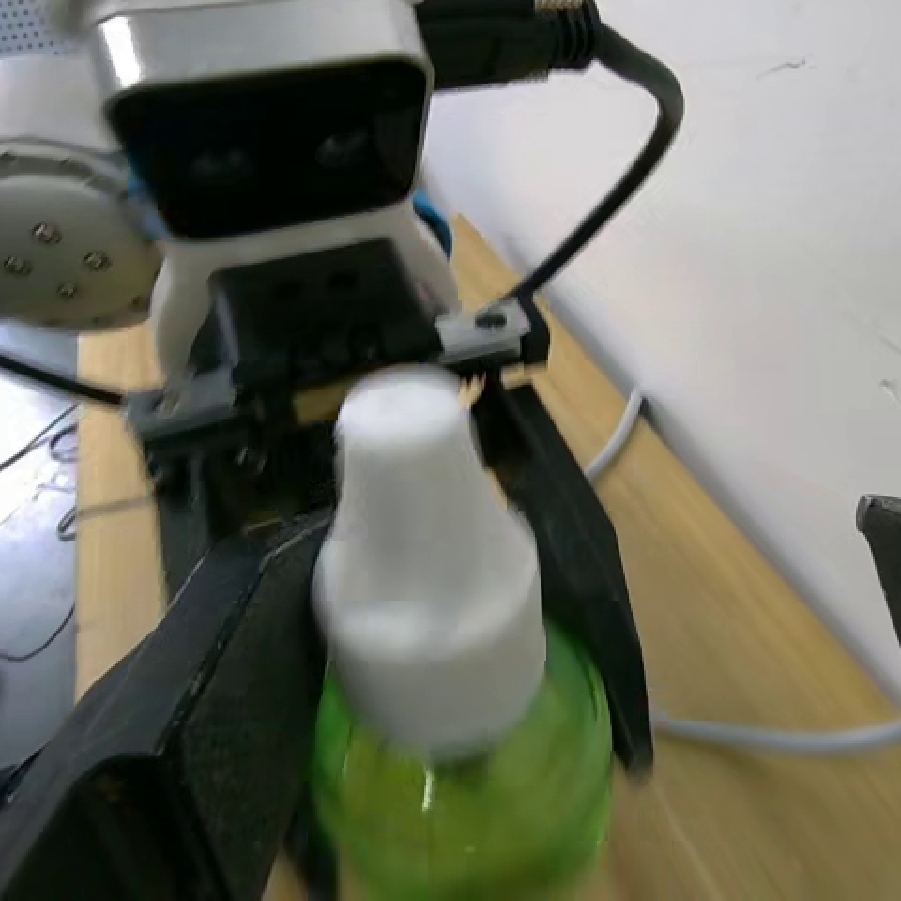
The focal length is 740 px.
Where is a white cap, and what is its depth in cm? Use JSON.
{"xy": [428, 567], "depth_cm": 7.9}
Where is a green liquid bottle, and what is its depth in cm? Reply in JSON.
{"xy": [462, 774], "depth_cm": 9.1}
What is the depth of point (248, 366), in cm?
12.4
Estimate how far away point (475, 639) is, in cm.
8.1
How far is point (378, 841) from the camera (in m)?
0.09
